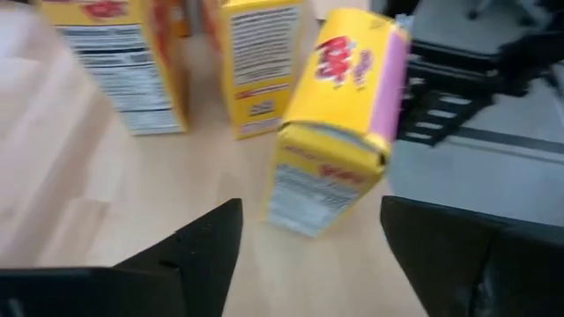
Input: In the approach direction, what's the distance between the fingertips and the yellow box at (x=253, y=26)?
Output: About 6.0 centimeters.
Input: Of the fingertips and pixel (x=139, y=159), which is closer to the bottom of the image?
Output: The fingertips.
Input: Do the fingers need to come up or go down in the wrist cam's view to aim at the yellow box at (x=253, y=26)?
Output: Up.
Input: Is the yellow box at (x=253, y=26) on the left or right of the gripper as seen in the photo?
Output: Left.
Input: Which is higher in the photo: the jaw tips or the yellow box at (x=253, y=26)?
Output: The yellow box at (x=253, y=26).
